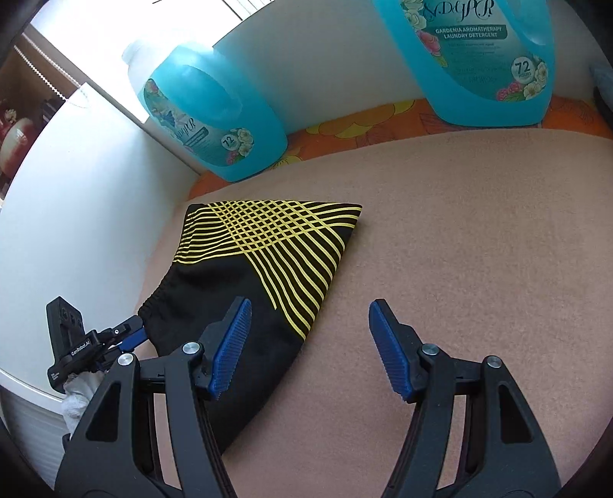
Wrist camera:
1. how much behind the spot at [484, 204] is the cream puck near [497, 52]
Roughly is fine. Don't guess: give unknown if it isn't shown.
unknown
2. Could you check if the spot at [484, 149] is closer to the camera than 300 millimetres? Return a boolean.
True
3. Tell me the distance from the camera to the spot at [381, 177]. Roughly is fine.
About 193 millimetres from the camera.
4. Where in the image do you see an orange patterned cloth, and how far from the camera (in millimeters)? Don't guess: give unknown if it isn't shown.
[364, 126], 249 millimetres
